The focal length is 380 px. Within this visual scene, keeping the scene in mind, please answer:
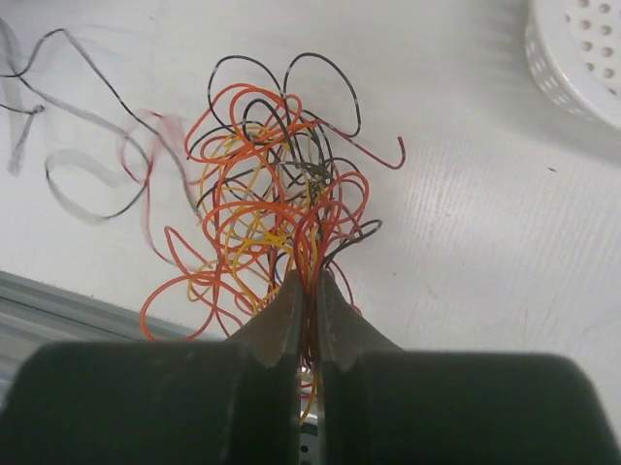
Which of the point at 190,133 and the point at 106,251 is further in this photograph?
the point at 106,251

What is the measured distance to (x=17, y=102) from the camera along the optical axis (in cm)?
30.1

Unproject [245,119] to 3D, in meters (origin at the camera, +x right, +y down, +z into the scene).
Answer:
(-0.048, -0.085, 0.271)

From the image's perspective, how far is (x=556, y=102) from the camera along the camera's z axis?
8.95 inches

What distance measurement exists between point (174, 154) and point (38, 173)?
12.4 centimetres

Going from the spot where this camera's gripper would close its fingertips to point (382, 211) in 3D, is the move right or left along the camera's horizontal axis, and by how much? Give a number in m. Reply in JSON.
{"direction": "right", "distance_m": 0.051}

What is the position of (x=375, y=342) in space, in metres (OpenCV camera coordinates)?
(0.014, 0.023, 0.081)

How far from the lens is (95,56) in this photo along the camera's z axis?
28.4 centimetres

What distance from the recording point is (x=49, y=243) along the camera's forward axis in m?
0.317

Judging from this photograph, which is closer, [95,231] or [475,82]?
[475,82]

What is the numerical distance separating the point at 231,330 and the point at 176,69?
203mm

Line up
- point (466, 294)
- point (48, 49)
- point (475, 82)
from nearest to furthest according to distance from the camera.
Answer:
1. point (475, 82)
2. point (466, 294)
3. point (48, 49)

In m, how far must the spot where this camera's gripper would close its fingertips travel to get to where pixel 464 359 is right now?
0.118

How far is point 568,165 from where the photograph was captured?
0.242 metres

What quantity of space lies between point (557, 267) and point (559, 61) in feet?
0.480

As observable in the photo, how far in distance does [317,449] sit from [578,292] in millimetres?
224

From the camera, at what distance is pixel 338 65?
0.840 ft

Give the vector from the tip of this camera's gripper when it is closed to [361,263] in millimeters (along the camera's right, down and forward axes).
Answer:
(37, 2, 125)

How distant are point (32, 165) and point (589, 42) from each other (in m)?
0.411

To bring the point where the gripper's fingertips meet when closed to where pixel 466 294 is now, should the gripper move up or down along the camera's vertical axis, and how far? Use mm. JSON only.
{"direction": "down", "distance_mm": 23}

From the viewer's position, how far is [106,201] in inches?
11.87

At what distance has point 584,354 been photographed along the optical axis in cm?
25.9

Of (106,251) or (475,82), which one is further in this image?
(106,251)

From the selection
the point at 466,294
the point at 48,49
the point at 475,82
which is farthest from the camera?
the point at 48,49

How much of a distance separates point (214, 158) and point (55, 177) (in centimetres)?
14.1

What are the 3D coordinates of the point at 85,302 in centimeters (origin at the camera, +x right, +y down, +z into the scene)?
(-19.3, 5.6, 32.1)

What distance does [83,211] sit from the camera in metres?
0.306
